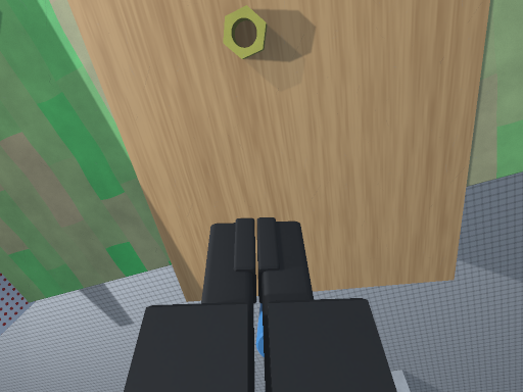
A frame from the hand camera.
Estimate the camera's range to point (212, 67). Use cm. about 29.9 centimeters
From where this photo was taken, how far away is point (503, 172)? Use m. about 0.325 meters
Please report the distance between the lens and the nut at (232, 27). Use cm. about 26.5 centimeters
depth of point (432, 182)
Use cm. about 33.5 centimeters
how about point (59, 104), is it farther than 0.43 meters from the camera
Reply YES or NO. NO
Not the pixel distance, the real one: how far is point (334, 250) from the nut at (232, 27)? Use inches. about 11.5 inches
